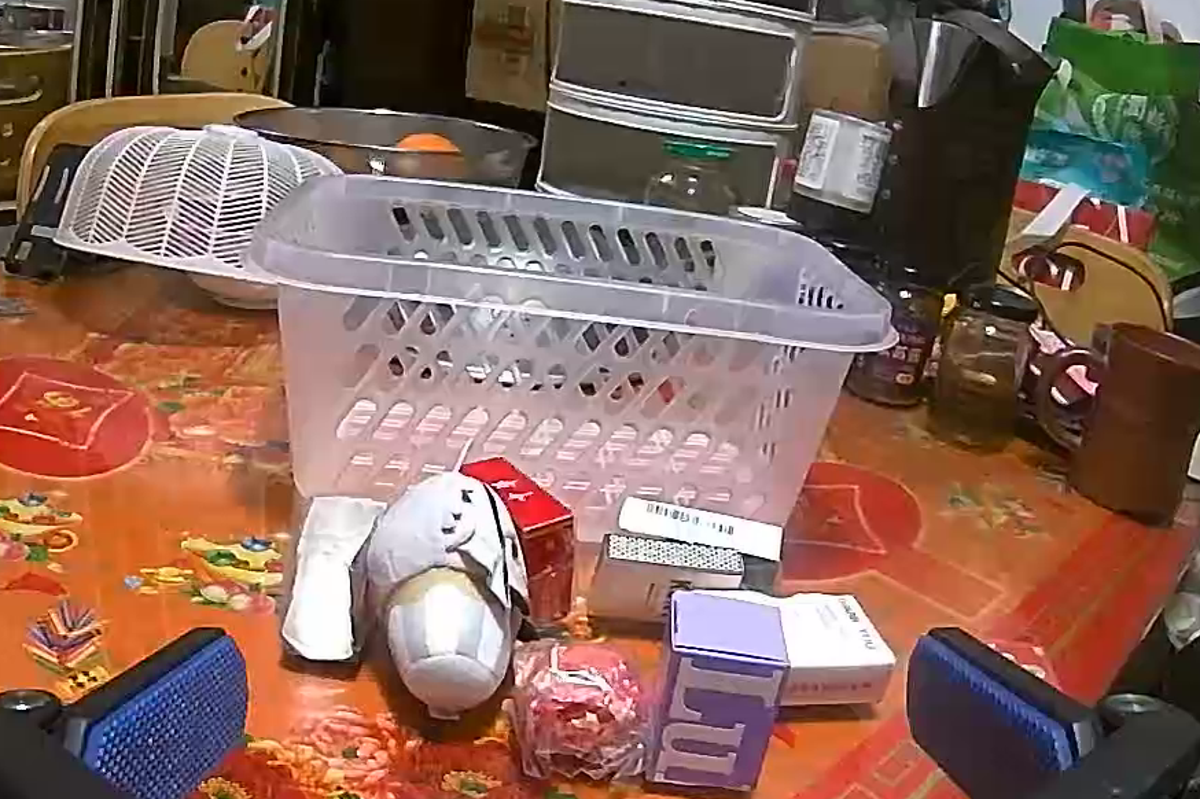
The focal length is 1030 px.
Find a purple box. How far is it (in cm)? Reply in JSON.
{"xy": [709, 735], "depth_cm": 31.9}
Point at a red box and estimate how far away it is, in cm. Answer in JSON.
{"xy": [541, 518], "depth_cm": 38.7}
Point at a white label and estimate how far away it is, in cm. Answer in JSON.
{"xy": [647, 518], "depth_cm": 43.1}
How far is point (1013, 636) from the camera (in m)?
0.451
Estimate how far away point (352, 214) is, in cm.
55.9
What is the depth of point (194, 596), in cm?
39.2
